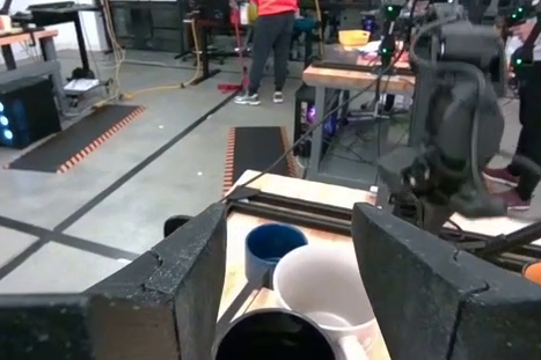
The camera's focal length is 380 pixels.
How far ahead of the fingertips is the black mug at (276, 340), measured along the gripper's pointing direction? Use metres. Digits only.
0.126
Should the arm shift up or down, in the image from its camera, to be aimed at the black mug at (276, 340)?
down
